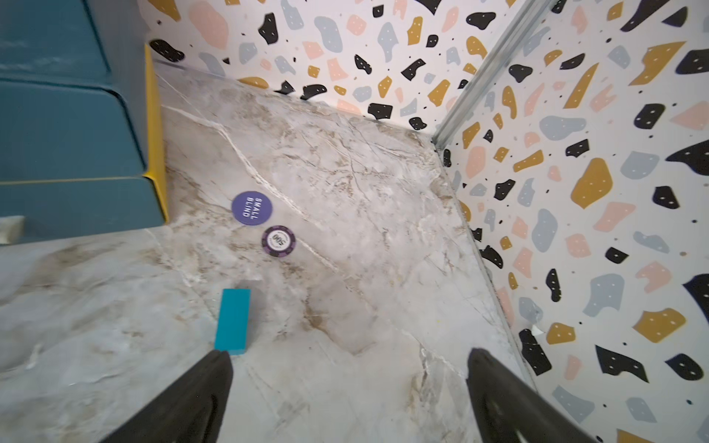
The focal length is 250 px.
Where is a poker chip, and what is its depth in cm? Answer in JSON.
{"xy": [279, 237], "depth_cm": 30.5}
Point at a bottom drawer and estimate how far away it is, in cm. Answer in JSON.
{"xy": [65, 209], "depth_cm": 20.1}
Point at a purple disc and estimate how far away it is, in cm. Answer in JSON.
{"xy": [252, 208], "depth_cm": 31.3}
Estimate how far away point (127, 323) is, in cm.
21.4
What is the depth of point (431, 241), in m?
0.396
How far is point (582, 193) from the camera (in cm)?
34.8
